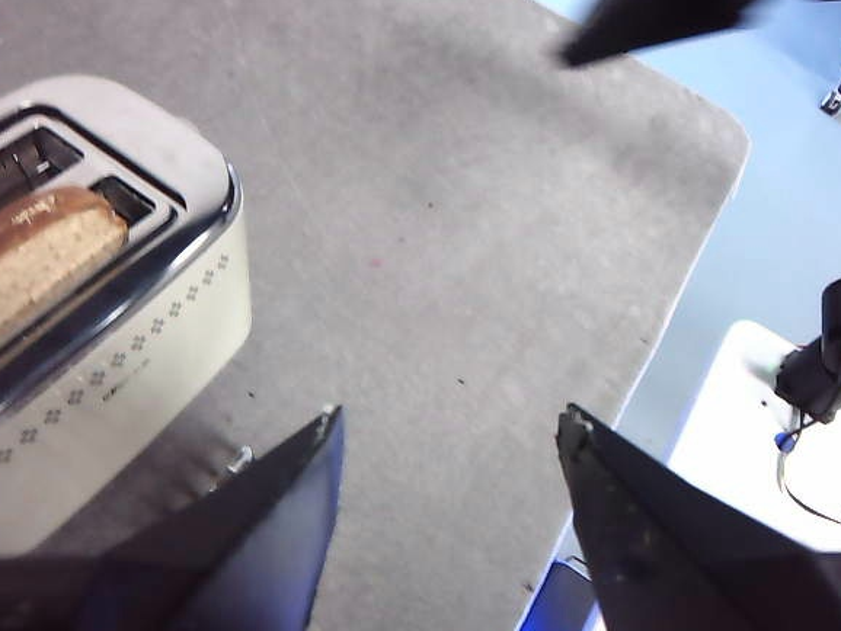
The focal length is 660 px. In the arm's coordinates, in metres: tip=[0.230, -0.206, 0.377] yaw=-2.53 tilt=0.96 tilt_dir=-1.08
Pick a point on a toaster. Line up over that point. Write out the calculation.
Toaster: pixel (93, 308)
Where the gripper would land: below the picture
Error right in the picture ~ -0.149 m
Error up in the picture ~ 0.127 m
Picture right, in the arm's axes = (cos(yaw), sin(yaw)) = (cos(-2.53), sin(-2.53)) = (-0.819, -0.574)
Picture up, in the arm's axes = (-sin(yaw), cos(yaw)) = (0.574, -0.819)
Move = error right * picture right + error up * picture up = -0.149 * (-0.819, -0.574) + 0.127 * (0.574, -0.819) = (0.195, -0.018) m
Target = tip + move = (0.230, -0.206) + (0.195, -0.018) = (0.425, -0.224) m
Distance to move = sqrt(0.195**2 + (-0.018)**2) = 0.196 m
Lined up to begin with (within 0.02 m)? 0.196 >= 0.02, so no
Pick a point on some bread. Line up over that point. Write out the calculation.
Bread: pixel (44, 255)
Where the gripper would land: below the picture
Error right in the picture ~ -0.162 m
Error up in the picture ~ 0.132 m
Picture right, in the arm's axes = (cos(yaw), sin(yaw)) = (cos(-2.53), sin(-2.53)) = (-0.819, -0.574)
Picture up, in the arm's axes = (-sin(yaw), cos(yaw)) = (0.574, -0.819)
Move = error right * picture right + error up * picture up = -0.162 * (-0.819, -0.574) + 0.132 * (0.574, -0.819) = (0.208, -0.015) m
Target = tip + move = (0.230, -0.206) + (0.208, -0.015) = (0.438, -0.221) m
Distance to move = sqrt(0.208**2 + (-0.015)**2) = 0.209 m
Lined up to begin with (within 0.02 m)? 0.209 >= 0.02, so no
